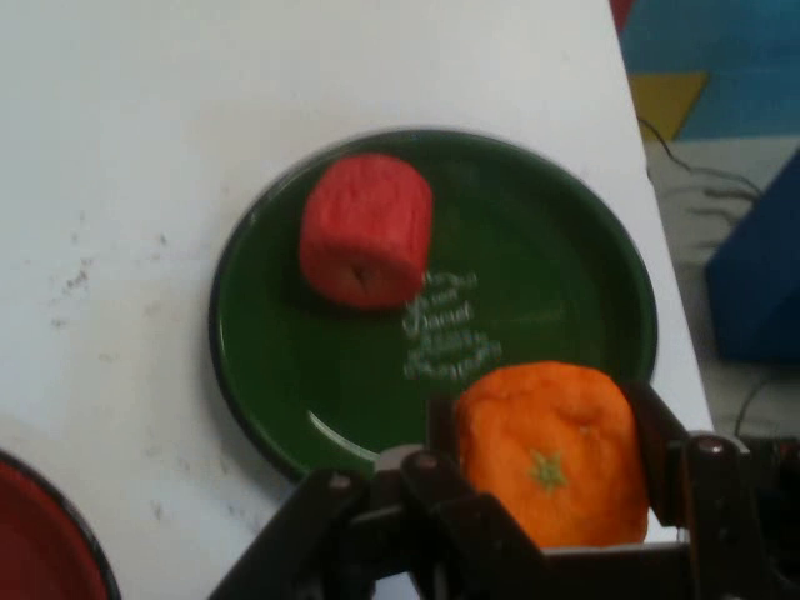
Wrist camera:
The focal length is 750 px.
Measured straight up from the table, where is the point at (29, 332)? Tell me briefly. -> It's 0 mm up.
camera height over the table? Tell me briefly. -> It's 367 mm up.
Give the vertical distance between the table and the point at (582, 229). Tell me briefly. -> Its height is 21 mm.
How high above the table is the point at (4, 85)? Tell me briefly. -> Its height is 0 mm.
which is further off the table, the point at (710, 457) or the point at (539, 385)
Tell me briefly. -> The point at (710, 457) is higher.
